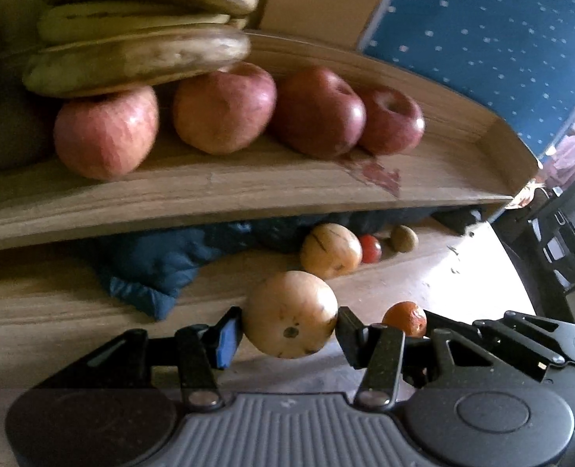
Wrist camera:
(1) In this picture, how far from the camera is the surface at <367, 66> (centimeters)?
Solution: approx. 22.3 centimeters
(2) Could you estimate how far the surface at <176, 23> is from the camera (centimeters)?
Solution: approx. 11.3 centimeters
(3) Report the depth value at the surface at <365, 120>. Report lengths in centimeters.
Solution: approx. 21.6 centimeters
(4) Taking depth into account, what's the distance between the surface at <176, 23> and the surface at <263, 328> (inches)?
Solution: approx. 6.4 inches
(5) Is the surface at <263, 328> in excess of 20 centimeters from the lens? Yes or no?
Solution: no
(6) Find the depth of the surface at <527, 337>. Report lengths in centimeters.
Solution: approx. 11.6 centimeters
